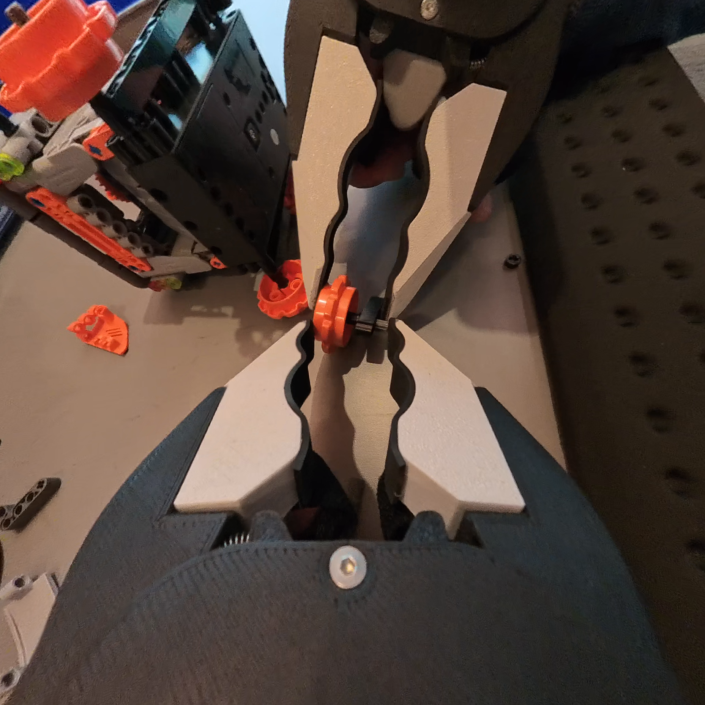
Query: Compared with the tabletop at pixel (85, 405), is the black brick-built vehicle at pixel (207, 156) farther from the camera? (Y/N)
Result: N.
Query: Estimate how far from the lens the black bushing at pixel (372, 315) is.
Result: Approx. 146 mm.
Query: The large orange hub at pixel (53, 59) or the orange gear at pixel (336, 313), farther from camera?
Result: The orange gear.
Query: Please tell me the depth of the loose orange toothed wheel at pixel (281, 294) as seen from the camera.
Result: Approx. 179 mm.
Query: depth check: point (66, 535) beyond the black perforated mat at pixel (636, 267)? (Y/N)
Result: Y.
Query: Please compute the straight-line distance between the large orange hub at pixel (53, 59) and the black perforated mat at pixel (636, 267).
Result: Approx. 213 mm.
